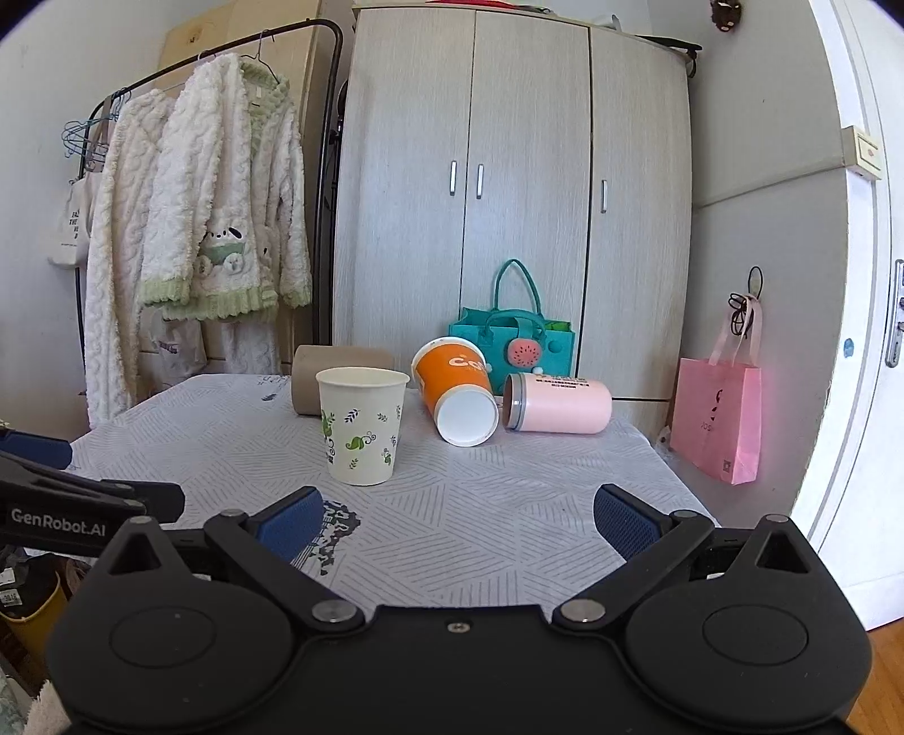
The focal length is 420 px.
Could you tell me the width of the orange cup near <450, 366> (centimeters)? around 6.5 cm
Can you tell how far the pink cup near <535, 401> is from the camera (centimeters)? around 41.6 cm
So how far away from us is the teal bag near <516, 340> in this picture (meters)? around 0.931 m
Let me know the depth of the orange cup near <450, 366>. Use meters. around 0.426 m
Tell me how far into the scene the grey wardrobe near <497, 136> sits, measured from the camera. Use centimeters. around 98.8 cm
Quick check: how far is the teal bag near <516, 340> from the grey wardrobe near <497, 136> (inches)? around 22.9 in
